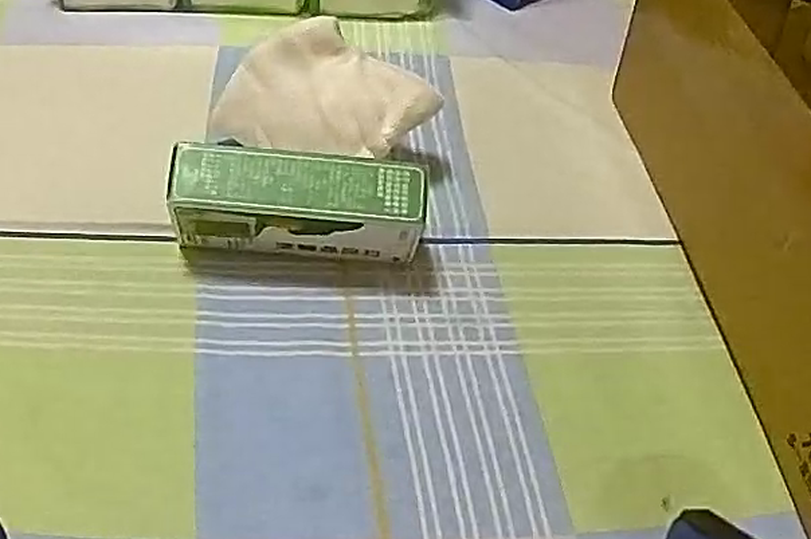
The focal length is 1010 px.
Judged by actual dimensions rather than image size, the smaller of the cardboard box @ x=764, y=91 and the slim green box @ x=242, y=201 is the slim green box.
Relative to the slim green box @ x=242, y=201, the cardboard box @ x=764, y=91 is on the right in the image.
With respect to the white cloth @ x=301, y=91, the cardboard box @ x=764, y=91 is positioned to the right in the frame.
